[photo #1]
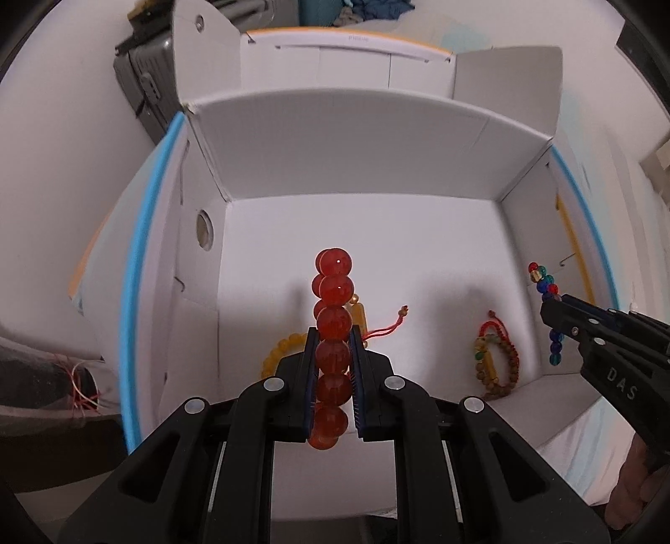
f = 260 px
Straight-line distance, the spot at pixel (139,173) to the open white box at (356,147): 315 mm.
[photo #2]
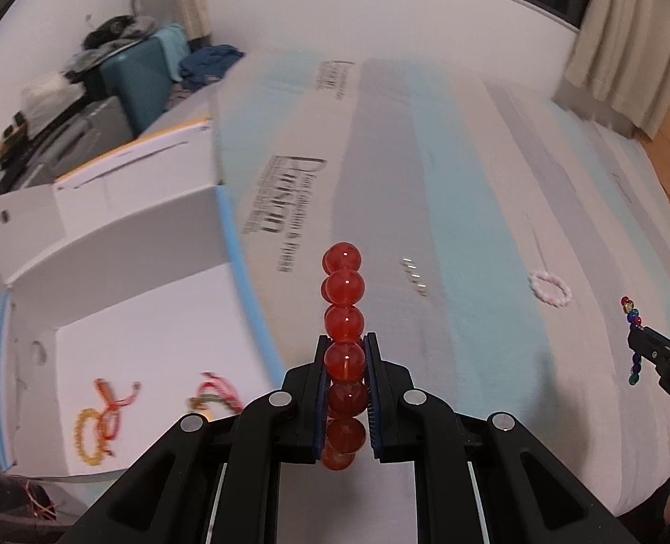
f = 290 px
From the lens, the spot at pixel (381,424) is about 68 mm away.
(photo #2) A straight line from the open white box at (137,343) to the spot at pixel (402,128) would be 646 mm long.
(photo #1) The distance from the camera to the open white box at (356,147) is 194 mm.
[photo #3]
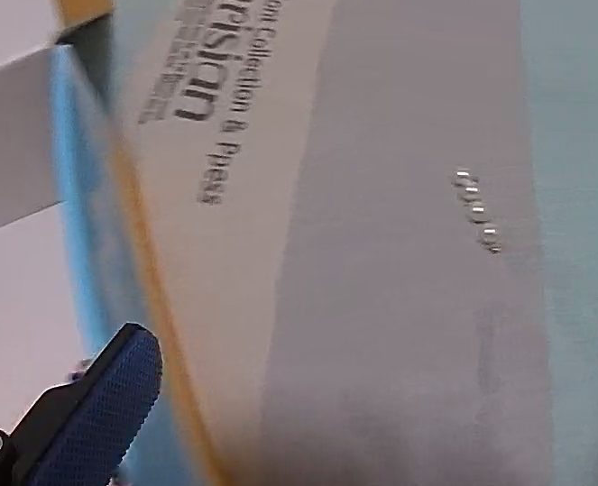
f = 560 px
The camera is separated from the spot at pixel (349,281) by 304 mm.
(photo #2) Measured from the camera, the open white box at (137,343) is 280 mm away.
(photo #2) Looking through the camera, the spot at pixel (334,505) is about 202 mm away.
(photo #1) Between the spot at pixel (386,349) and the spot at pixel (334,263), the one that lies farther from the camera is the spot at pixel (386,349).
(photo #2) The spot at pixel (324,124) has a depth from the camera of 588 mm.
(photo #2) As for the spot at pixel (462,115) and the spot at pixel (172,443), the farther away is the spot at pixel (462,115).
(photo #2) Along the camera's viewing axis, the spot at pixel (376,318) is 316 mm out.
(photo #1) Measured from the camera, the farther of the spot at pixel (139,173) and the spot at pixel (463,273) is the spot at pixel (139,173).
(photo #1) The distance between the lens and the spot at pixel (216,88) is 188 mm.
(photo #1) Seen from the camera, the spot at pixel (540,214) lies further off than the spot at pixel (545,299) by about 67 mm.
